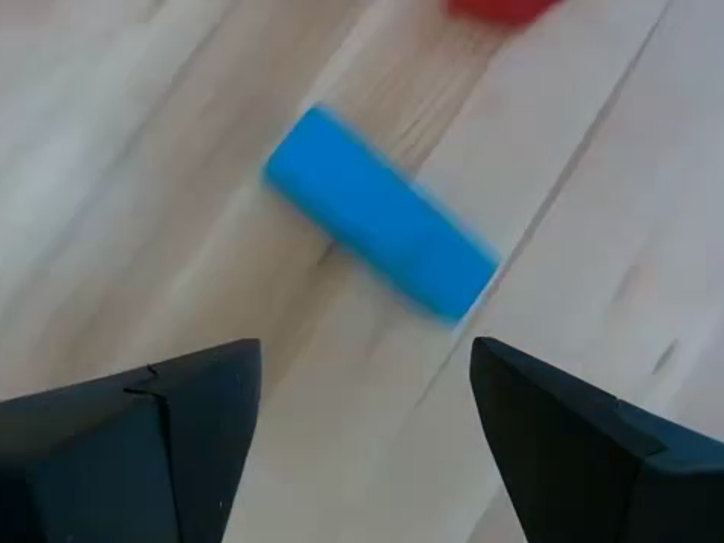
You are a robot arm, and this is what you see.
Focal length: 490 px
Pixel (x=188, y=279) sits 144 mm from the camera.
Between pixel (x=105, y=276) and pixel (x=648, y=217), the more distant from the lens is pixel (x=648, y=217).
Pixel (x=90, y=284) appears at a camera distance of 136 mm.
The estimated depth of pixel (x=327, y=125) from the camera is 142 mm.
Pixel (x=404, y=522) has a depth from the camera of 165 mm.
